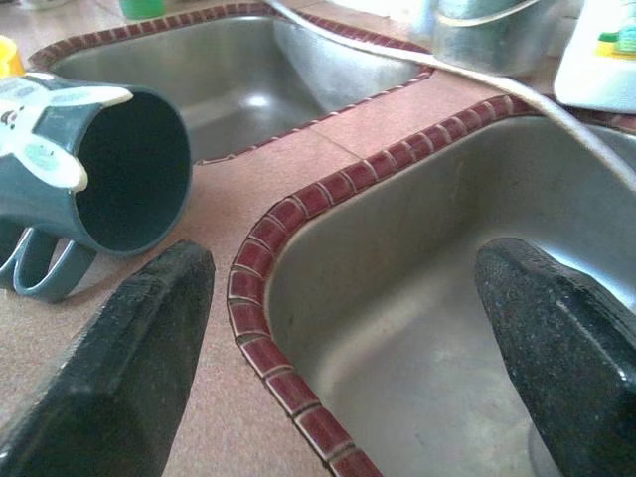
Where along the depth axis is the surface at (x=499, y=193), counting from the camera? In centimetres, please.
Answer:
37.4 cm
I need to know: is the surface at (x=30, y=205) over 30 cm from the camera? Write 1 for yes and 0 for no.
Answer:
0
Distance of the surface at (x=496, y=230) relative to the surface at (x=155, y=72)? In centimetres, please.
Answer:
52.7 cm
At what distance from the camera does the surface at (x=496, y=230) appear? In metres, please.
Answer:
0.398 m
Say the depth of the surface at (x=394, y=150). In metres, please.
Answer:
0.284 m
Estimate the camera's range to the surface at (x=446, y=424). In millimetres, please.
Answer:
300 mm
